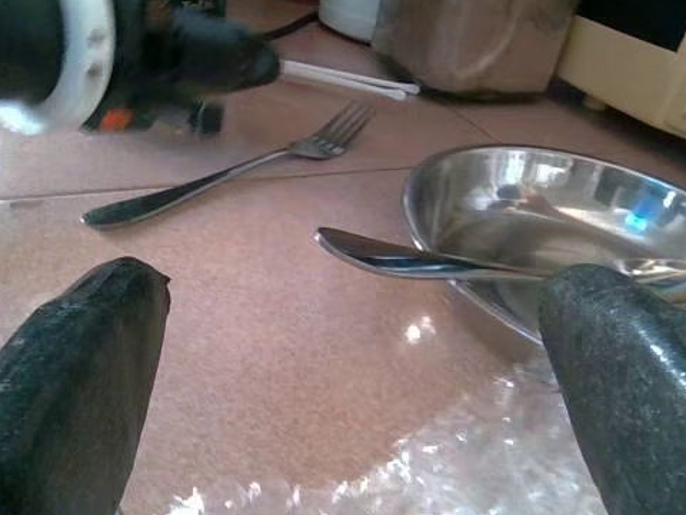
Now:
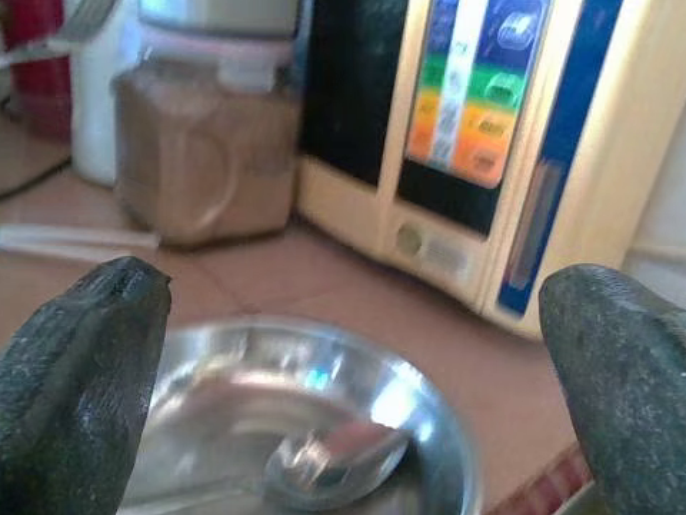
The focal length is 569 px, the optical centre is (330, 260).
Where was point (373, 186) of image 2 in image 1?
[674, 42]
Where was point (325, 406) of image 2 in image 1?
[641, 244]
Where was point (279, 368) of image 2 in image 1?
[592, 204]
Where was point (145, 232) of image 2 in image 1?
[404, 82]
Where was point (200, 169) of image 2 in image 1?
[484, 11]
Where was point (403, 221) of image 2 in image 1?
out of view
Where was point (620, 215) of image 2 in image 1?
out of view
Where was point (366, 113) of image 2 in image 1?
out of view
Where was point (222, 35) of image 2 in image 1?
out of view
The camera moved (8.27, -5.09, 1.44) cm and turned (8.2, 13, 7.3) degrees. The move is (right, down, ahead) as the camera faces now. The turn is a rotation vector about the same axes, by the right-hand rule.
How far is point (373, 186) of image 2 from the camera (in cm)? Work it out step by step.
Match in image 1: (674, 42)
Lens distortion: small
Without the rotation = (674, 42) rotated by (-8.2, -13, -7.3) degrees = (486, 118)
Disparity in x = 486 - 373 = 113 px
Pixels from centre = 486 - 330 = 156 px
Depth = (focal length × move right - pixels from centre × move ahead) / disparity = (569 × 8.27 - 156 × 1.44) / 113 = (4705.63 - 224.64) / 113 = 4480.99 / 113 = 39.7 cm
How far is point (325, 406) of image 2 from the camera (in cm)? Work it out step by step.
Match in image 1: (641, 244)
Lens distortion: small
Without the rotation = (641, 244) rotated by (-8.2, -13, -7.3) degrees = (491, 295)
Disparity in x = 491 - 325 = 166 px
Pixels from centre = 491 - 330 = 161 px
Depth = (focal length × move right - pixels from centre × move ahead) / disparity = (569 × 8.27 - 161 × 1.44) / 166 = (4705.63 - 231.84) / 166 = 4473.79 / 166 = 27.0 cm
